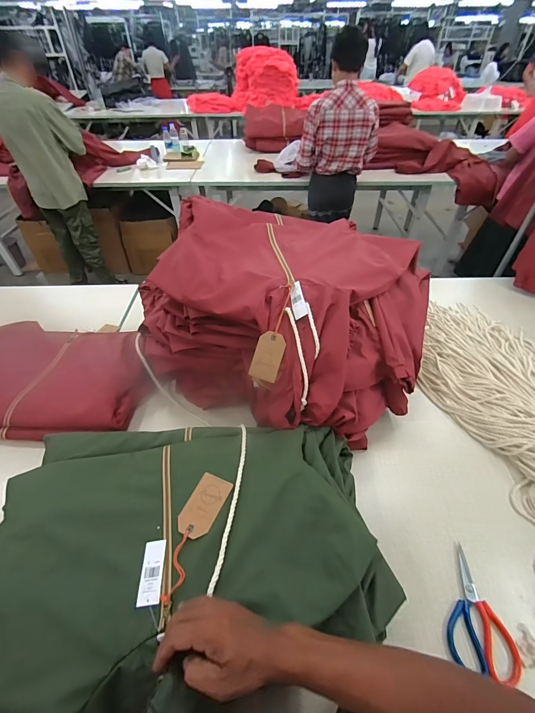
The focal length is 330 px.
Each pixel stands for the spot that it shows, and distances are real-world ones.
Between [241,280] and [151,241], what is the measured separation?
6.663ft

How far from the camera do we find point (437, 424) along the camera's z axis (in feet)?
2.680

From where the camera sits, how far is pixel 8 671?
16.11 inches

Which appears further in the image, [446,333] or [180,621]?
[446,333]

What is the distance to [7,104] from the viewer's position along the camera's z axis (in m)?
1.665

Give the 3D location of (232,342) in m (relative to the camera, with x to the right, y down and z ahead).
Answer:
(-0.080, -0.031, 0.743)

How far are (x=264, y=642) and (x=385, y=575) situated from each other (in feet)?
0.821

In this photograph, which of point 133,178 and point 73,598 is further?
point 133,178

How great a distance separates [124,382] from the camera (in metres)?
0.821

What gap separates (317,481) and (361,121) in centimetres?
188.7

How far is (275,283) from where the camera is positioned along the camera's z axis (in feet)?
2.288

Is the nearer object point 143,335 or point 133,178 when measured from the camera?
point 143,335

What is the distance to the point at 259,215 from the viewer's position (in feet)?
3.059

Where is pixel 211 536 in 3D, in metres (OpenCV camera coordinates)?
(-0.086, 0.280, 0.508)

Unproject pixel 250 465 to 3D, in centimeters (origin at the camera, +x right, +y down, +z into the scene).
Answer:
(-3.0, 19.6, 59.2)

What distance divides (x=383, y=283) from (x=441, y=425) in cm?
39.0

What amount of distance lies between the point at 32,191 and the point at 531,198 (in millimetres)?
2575

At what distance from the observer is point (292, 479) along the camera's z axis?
1.864 ft

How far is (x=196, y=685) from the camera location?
0.325 meters

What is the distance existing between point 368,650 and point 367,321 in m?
0.547

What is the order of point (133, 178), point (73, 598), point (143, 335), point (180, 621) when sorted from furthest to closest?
point (133, 178), point (143, 335), point (73, 598), point (180, 621)

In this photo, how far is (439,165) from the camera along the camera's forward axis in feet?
7.185

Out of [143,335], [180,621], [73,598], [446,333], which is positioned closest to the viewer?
[180,621]
